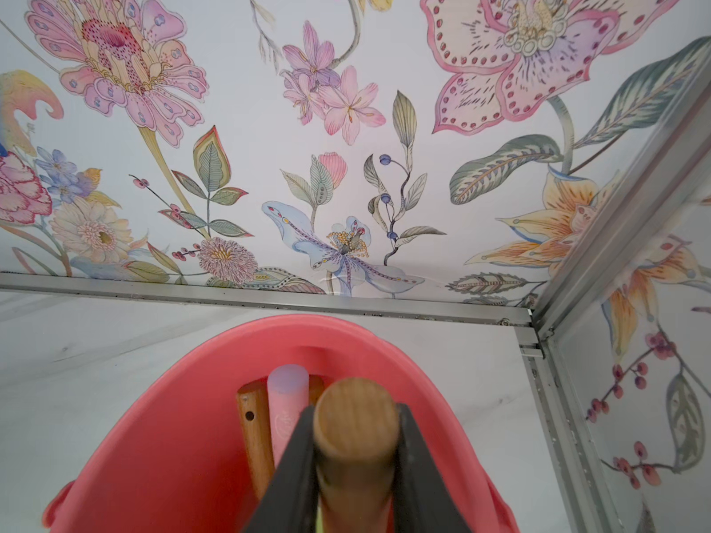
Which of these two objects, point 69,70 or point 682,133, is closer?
point 682,133

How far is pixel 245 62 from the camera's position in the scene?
0.257 metres

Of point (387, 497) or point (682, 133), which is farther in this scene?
point (682, 133)

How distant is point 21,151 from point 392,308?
1.640 ft

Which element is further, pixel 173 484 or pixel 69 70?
pixel 69 70

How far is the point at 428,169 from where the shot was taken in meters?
0.308

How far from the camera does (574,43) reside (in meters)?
0.219

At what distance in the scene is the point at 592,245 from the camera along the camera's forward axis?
0.333 metres

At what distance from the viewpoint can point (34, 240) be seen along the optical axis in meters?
0.451

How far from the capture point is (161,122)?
1.010 ft

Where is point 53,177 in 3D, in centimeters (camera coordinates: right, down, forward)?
(-38.4, -10.5, 37.0)

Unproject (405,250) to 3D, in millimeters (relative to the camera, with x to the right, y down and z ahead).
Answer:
(66, -21, 397)

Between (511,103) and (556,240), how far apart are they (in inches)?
6.87

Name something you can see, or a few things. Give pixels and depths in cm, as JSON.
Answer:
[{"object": "wooden handle", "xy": [255, 433], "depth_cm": 22.1}, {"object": "pink handle", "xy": [286, 392], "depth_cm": 18.6}]

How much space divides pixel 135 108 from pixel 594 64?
0.418 metres

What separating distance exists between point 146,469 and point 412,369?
0.173 metres

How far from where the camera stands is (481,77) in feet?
0.795

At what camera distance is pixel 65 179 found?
1.214 feet
